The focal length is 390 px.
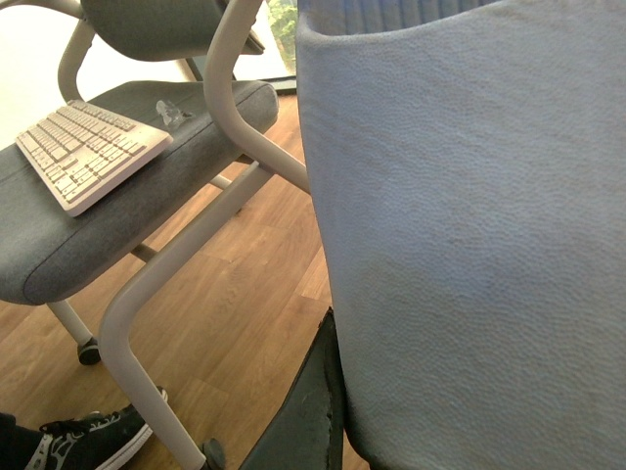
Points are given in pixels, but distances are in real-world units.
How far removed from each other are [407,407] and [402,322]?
0.016m

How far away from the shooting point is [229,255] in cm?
101.2

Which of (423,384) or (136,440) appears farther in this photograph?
(136,440)

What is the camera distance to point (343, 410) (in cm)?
7.0

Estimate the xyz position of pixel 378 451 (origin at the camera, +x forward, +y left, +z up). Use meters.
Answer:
(0.069, -0.012, -0.038)

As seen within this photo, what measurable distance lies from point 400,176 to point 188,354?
0.828 meters

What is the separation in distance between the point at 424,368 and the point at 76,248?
38.4cm

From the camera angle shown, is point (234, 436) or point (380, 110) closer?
point (380, 110)

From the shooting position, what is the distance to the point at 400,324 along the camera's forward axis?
6.1 cm

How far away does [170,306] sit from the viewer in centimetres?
93.5

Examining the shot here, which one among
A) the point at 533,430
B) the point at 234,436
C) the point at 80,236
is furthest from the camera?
the point at 234,436

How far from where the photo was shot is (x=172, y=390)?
74.8cm

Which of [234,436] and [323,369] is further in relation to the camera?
[234,436]

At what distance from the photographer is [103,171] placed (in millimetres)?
365

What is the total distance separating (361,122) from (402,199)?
0.014 meters

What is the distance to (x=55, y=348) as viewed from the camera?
94.7cm

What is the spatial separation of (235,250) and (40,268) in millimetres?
669

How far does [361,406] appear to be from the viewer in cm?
7.1

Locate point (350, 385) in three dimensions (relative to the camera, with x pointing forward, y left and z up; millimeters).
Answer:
(72, -7, -27)

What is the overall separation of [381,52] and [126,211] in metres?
0.372

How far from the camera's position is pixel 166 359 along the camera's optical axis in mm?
814

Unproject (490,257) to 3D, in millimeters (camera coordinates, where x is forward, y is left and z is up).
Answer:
(57, -26, -2)

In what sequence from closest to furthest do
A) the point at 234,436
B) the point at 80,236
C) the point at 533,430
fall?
the point at 533,430, the point at 80,236, the point at 234,436
